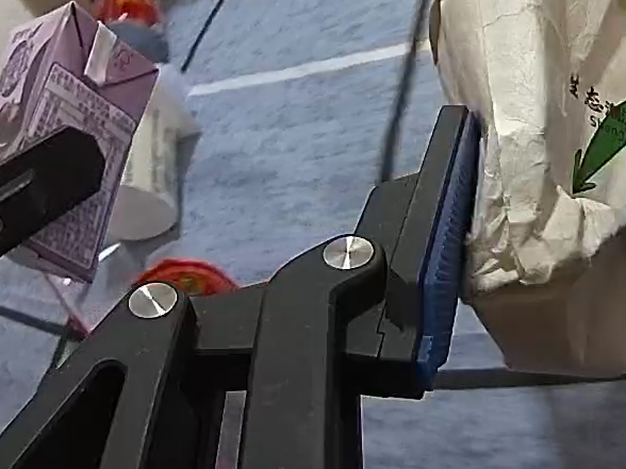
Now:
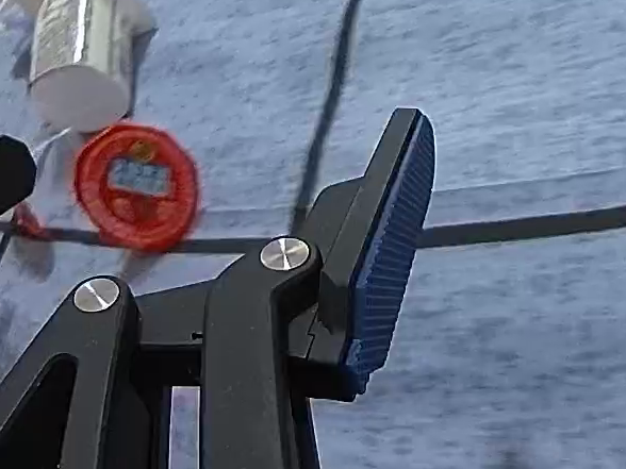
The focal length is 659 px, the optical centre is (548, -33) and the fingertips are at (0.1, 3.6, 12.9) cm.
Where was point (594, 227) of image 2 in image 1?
out of view
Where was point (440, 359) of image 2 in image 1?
out of view
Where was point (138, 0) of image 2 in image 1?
[180, 104]
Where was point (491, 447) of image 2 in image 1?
out of view
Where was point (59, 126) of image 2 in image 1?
[107, 242]
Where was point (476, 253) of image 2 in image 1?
[520, 397]
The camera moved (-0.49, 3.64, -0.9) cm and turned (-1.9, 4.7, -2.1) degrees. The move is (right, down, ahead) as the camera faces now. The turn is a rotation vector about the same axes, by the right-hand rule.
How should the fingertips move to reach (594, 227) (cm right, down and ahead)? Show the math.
In image 1: out of view, so can't triangulate
Depth ≈ 16.7 cm
Right of the camera ≈ 1.2 cm
Down from the camera ≈ 7.0 cm
Offset = (right, down, depth) − fingertips = (1.2, 7.0, 16.7) − (0.1, 3.6, 12.9) = (1.1, 3.4, 3.8) cm
Between the fingers? no
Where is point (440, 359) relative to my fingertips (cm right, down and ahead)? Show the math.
In image 1: out of view, so can't triangulate
Depth ≈ 14.5 cm
Right of the camera ≈ -2.8 cm
Down from the camera ≈ 10.0 cm
Offset = (right, down, depth) − fingertips = (-2.8, 10.0, 14.5) − (0.1, 3.6, 12.9) = (-2.9, 6.4, 1.6) cm
Between the fingers? no
